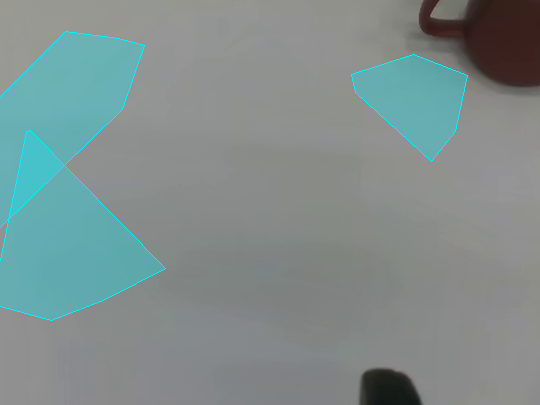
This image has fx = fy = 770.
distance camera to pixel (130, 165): 52.2 cm
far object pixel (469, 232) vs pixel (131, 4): pixel (131, 4)
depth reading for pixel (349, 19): 58.7 cm
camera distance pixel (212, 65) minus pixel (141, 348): 10.1 cm
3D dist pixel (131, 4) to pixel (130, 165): 13.9 cm
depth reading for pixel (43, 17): 57.9 cm
